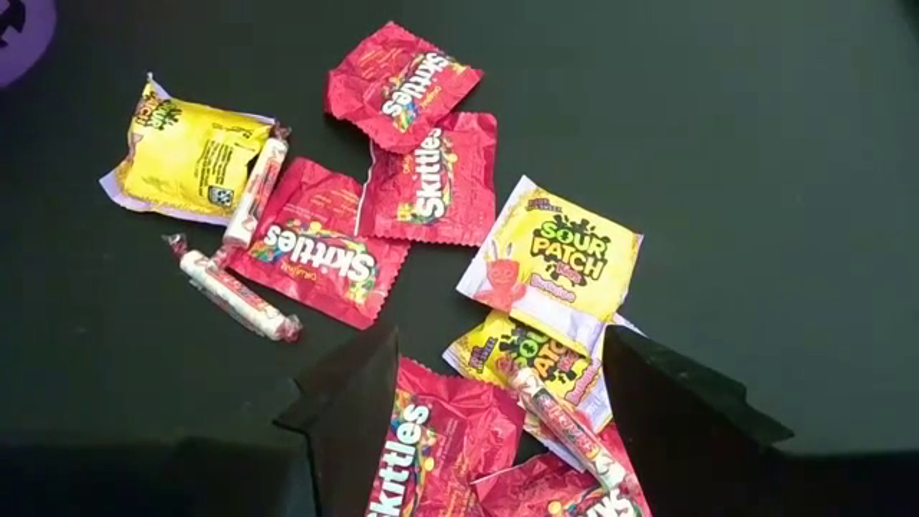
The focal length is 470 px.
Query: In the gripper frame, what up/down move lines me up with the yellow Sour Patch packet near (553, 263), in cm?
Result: Down 2.8 cm.
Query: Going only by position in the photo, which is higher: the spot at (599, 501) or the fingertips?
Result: The fingertips.
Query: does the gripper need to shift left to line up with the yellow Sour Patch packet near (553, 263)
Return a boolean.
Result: False
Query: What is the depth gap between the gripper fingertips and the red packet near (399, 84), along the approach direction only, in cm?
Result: About 19.1 cm.
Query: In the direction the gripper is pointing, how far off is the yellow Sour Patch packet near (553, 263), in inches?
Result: About 4.8 in.
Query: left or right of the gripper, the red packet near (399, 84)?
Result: Left.
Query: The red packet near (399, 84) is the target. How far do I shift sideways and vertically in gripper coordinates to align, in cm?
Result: Left 4.9 cm, then up 5.6 cm.
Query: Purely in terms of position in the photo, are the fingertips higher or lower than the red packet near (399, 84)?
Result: Lower.
